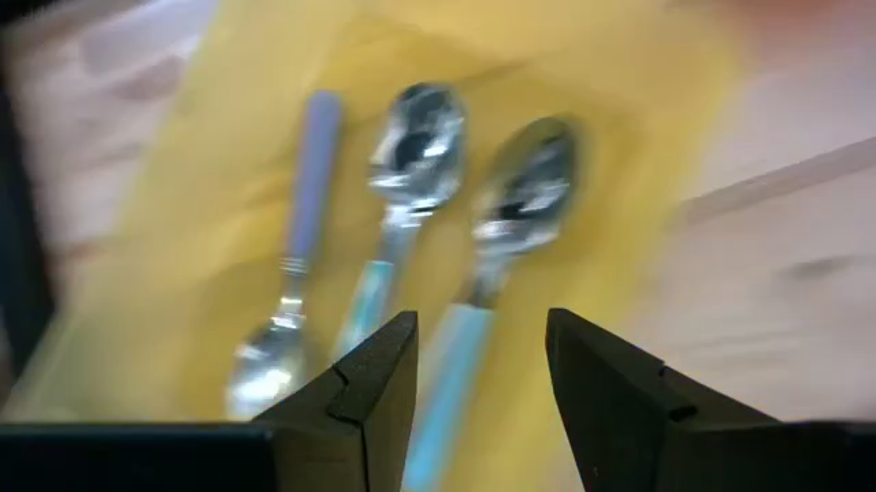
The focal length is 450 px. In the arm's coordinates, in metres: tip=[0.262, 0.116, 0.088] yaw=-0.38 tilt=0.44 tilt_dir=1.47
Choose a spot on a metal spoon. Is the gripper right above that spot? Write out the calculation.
Metal spoon: pixel (418, 155)
Going straight down, the gripper lands at: (492, 307)
Gap right in the image ≈ -0.032 m
Gap up in the image ≈ 0.069 m
Image right, in the arm's axes = (cos(yaw), sin(yaw)) = (cos(-0.38), sin(-0.38)) = (0.929, -0.371)
Image up, in the arm's axes = (-sin(yaw), cos(yaw)) = (0.371, 0.929)
Move = gap right × image right + gap up × image up = -0.032 × (0.929, -0.371) + 0.069 × (0.371, 0.929) = (-0.004, 0.076) m
New position = tip + move = (0.262, 0.116) + (-0.004, 0.076) = (0.258, 0.192) m
Distance to move = √((-0.004)² + 0.076²) = 0.076 m
Lined up (within 0.02 m)? 0.076 ≥ 0.02, so no
